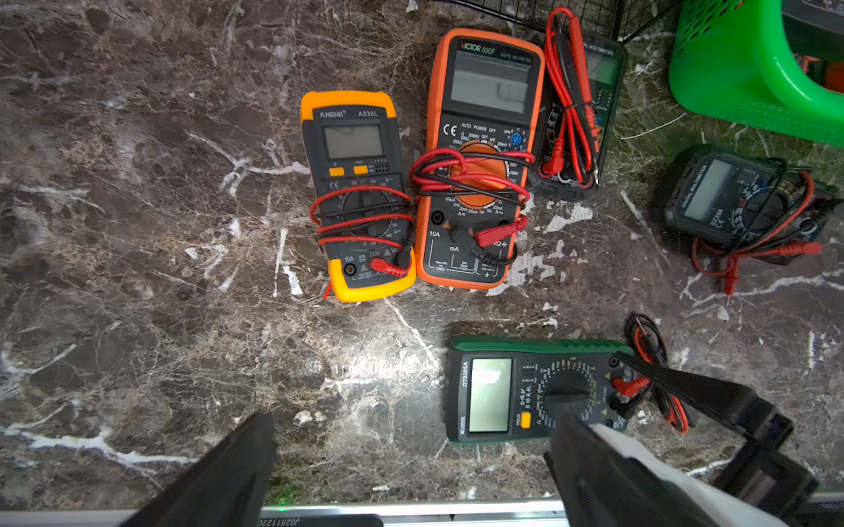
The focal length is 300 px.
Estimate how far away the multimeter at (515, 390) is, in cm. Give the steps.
Real size ≈ 15.0 cm
Edge pixels: (446, 388), (615, 394)
Size in the image = √((615 − 446)² + (394 − 388)²) = 169 px
Distance = focal length × real size / size in the image = 300 × 15.0 / 169 = 26.6 cm
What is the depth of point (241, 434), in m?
0.08
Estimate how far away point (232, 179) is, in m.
0.24
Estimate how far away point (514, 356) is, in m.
0.25
